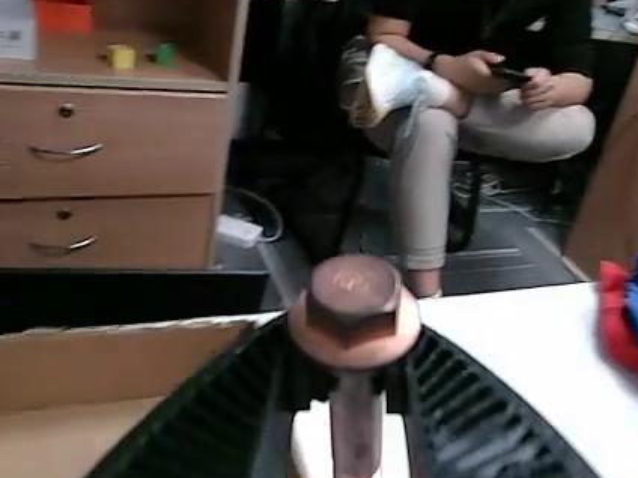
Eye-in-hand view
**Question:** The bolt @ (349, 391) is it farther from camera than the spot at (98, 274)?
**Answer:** no

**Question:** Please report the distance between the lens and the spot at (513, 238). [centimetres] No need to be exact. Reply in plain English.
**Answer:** Seen from the camera, the spot at (513, 238) lies at a depth of 229 centimetres.

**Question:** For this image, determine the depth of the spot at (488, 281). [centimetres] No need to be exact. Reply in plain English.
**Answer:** The z-distance from the camera to the spot at (488, 281) is 202 centimetres.

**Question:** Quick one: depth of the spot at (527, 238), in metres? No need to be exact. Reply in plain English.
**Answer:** Relative to the camera, the spot at (527, 238) sits at a depth of 2.31 metres.

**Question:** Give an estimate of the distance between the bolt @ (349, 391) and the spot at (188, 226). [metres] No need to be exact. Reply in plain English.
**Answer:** Measured in 3D, the distance from the bolt @ (349, 391) to the spot at (188, 226) is 1.19 metres.

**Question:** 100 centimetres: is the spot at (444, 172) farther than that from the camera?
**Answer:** yes

